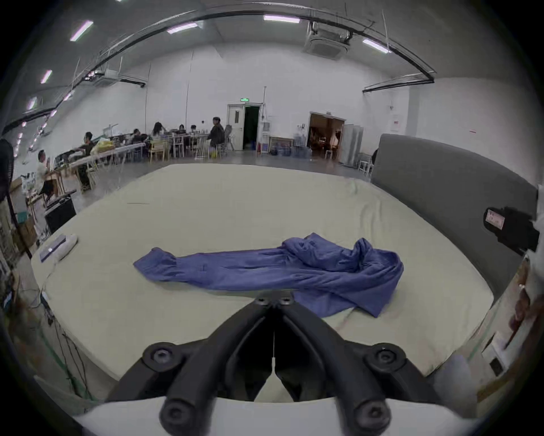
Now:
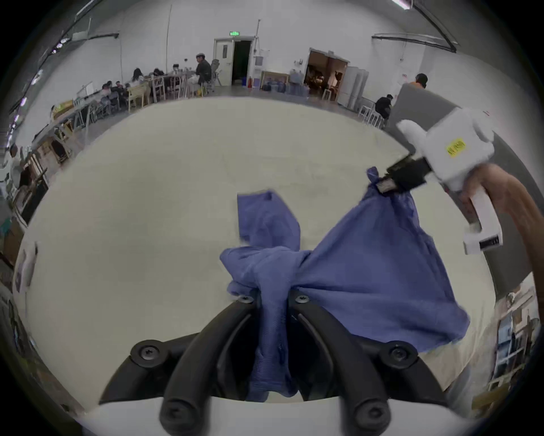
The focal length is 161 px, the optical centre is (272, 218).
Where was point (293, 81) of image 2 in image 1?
[297, 144]
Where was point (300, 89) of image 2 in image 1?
[304, 152]
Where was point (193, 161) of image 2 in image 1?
[215, 210]
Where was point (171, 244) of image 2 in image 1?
[203, 247]
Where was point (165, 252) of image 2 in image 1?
[199, 250]
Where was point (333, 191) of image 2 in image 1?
[302, 227]
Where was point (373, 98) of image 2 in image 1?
[370, 152]
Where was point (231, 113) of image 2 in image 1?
[240, 179]
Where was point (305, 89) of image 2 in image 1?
[308, 151]
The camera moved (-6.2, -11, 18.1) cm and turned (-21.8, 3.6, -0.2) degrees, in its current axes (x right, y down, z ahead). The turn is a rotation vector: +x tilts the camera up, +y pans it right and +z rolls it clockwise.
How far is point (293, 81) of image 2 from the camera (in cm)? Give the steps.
Match in image 1: (297, 144)
Lens distortion: too large to triangulate
Estimated depth: about 439.3 cm
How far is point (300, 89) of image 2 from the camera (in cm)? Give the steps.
Match in image 1: (304, 152)
Lens distortion: too large to triangulate
Estimated depth: about 442.6 cm
